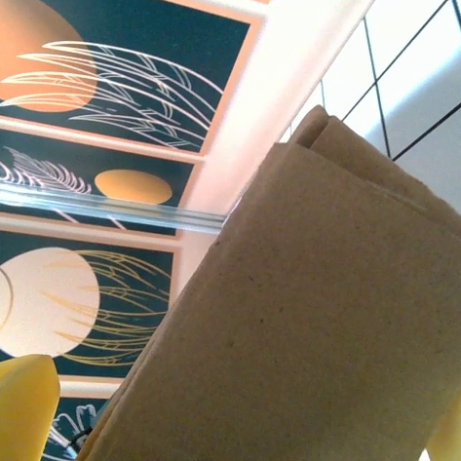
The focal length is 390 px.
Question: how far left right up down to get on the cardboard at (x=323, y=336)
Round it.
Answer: 1 cm to the right and 3 cm up

